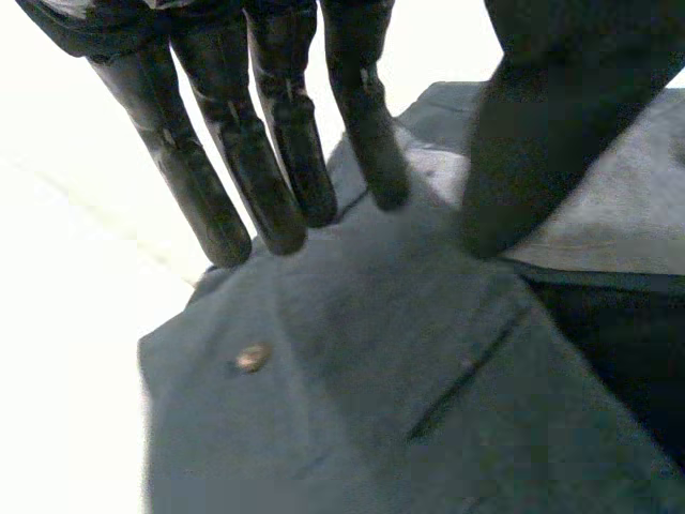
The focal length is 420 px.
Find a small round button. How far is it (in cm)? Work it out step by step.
Location: (253, 357)
Edges: (240, 370), (266, 344)
Span in pixels = √((266 − 240)² + (370 − 344)²) = 37 px
Physical span ≈ 1.7 cm
Depth = focal length × physical span ÷ span in pixels = 420 × 1.7 ÷ 37 = 19.3 cm
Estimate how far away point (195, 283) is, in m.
0.518
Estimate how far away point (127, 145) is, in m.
0.462
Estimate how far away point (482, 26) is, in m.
0.473
